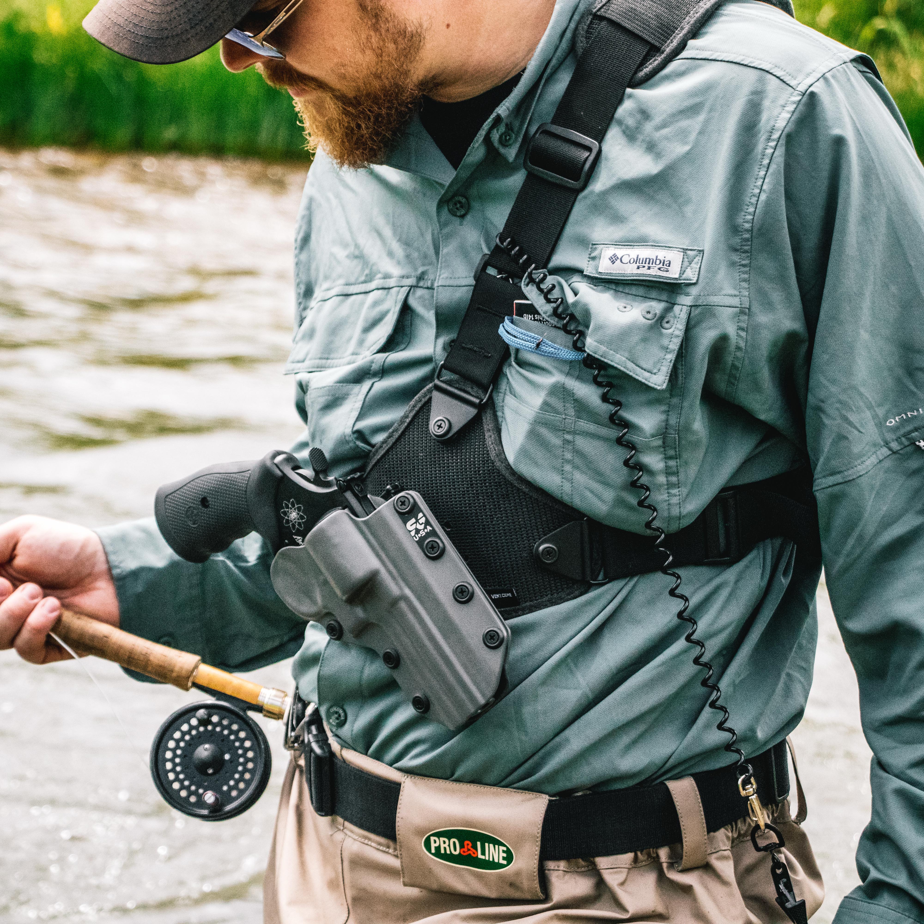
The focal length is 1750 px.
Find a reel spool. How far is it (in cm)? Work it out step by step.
Pixel: (211, 761)
Edges: (157, 730), (262, 791)
Size in pixels = sqrt((262 - 157)^2 + (791 - 730)^2) = 121 px
Actual size: about 8.9 cm
Depth = focal length * actual size / size in pixels = 1750 * 8.9 / 121 = 128.7 cm
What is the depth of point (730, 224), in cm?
102.7
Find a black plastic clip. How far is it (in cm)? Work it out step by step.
Pixel: (319, 767)
Edges: (315, 710), (323, 817)
Size in pixels = sqrt((323 - 315)^2 + (817 - 710)^2) = 107 px
Actual size: about 7.2 cm
Depth = focal length * actual size / size in pixels = 1750 * 7.2 / 107 = 117.8 cm
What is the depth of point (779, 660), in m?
1.117
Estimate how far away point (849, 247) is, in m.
1.001
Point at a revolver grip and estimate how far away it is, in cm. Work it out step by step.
Pixel: (218, 507)
Edges: (161, 531), (281, 476)
Size in pixels = sqrt((281 - 161)^2 + (531 - 476)^2) = 132 px
Actual size: about 9.3 cm
Depth = focal length * actual size / size in pixels = 1750 * 9.3 / 132 = 123.3 cm
